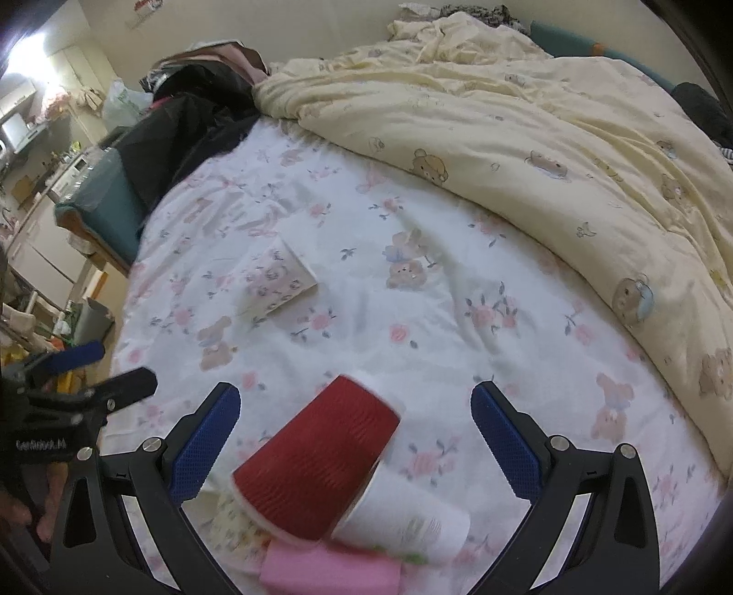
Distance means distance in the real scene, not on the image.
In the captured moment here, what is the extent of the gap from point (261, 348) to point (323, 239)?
0.157m

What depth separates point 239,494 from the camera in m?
0.143

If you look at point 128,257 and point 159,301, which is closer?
point 159,301

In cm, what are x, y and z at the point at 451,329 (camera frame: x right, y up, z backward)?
(9.1, -2.3, -25.5)

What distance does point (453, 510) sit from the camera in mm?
147

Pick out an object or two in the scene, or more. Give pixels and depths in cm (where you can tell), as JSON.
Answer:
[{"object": "red ribbed cup", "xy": [316, 460], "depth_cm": 16.2}, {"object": "pink faceted cup", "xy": [330, 570]}, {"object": "cream teddy-bear duvet", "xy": [527, 137], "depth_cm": 26.4}, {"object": "white cup", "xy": [406, 520], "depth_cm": 13.5}, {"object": "teal chair", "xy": [101, 197]}]

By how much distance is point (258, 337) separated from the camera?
11.67 inches

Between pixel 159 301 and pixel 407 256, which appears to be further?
pixel 159 301

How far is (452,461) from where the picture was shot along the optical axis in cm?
19.6

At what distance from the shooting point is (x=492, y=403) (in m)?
0.090

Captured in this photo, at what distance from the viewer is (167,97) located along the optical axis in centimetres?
60.8

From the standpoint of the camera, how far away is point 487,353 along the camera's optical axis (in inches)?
9.10

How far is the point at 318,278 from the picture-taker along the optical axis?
0.321m

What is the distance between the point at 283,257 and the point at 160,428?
0.832 ft

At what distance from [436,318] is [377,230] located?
13.7 centimetres

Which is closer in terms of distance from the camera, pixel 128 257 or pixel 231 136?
pixel 128 257

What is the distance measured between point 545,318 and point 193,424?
27.6 centimetres

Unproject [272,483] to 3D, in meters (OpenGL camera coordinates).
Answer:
(-0.053, -0.115, -0.150)
